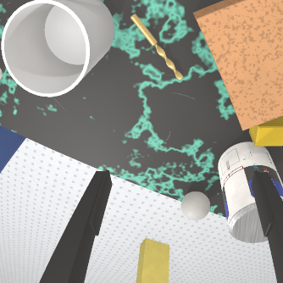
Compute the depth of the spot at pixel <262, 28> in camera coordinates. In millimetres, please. 183 millimetres
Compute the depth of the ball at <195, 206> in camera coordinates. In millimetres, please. 337 millimetres
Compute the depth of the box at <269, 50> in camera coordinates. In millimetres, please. 193 millimetres
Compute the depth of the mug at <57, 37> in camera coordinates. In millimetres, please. 261 millimetres
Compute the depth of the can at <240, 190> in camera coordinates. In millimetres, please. 252 millimetres
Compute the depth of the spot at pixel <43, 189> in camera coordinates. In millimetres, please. 1594 millimetres
